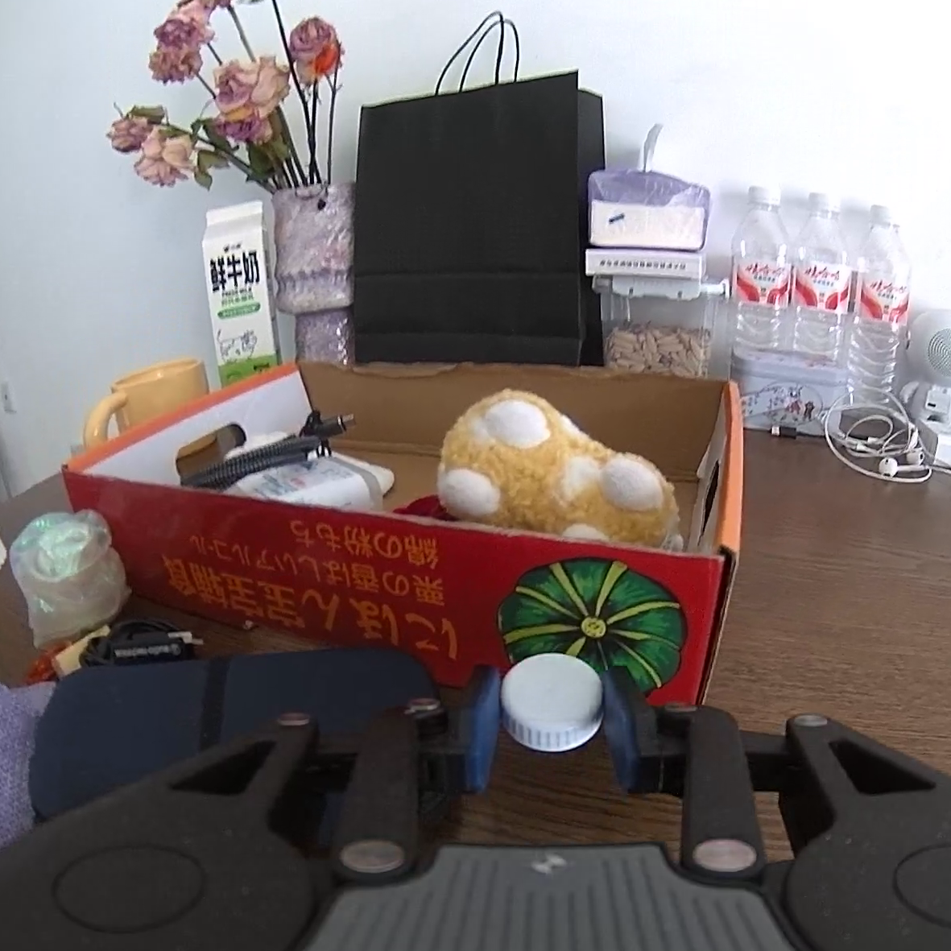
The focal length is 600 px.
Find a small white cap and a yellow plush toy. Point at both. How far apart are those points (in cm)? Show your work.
Small white cap: at (551, 696), depth ≈ 12.5 cm
Yellow plush toy: at (516, 464), depth ≈ 22.6 cm
Gap in the image plane ≈ 6.3 cm
Depth gap = 22.6 - 12.5 = 10.1 cm
Straight-line distance = sqrt(gap in the image plane^2 + depth gap^2) = sqrt(6.3^2 + 10.1^2) = 11.9 cm
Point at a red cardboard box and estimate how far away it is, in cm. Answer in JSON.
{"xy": [453, 595], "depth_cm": 19.2}
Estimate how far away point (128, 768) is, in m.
0.13
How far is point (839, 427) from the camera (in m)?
0.49
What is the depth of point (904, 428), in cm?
46.2
